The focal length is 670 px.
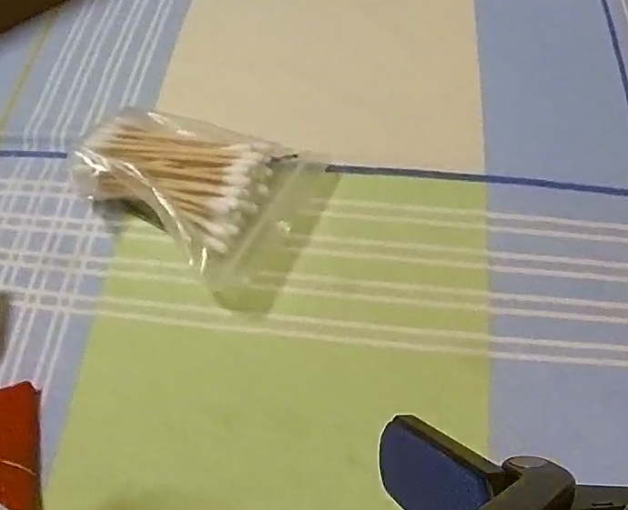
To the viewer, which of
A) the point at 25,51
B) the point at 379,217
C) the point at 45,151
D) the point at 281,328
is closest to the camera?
the point at 281,328

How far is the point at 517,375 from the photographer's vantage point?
0.234 m

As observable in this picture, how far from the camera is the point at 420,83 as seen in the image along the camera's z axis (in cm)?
30.2

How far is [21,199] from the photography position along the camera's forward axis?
0.277m

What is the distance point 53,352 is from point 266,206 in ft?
0.321

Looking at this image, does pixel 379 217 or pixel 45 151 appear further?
pixel 45 151

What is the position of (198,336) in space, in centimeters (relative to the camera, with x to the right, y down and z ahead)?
(-4.1, 3.0, 24.4)

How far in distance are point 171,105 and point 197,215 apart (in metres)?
0.075

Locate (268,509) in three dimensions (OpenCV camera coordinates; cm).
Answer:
(-1.2, 8.3, 21.2)

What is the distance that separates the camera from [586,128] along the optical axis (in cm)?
28.8

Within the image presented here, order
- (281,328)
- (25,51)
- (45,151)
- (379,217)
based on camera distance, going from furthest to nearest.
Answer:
(25,51) > (45,151) > (379,217) > (281,328)

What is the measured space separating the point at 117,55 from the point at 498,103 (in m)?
0.184

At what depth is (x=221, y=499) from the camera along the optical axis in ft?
0.701

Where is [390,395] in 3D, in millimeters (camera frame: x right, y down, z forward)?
(28, 48, 232)

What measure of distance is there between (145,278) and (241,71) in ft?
0.373

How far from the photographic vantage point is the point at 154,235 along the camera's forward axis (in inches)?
10.49

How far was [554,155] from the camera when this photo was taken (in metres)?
0.281

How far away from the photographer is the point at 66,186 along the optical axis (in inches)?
11.02

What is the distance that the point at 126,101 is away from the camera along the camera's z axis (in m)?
0.302

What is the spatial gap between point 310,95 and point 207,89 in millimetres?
48

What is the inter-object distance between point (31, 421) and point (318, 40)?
21.6cm

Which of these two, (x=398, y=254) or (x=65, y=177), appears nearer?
(x=398, y=254)

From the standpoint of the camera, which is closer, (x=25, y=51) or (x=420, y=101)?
(x=420, y=101)
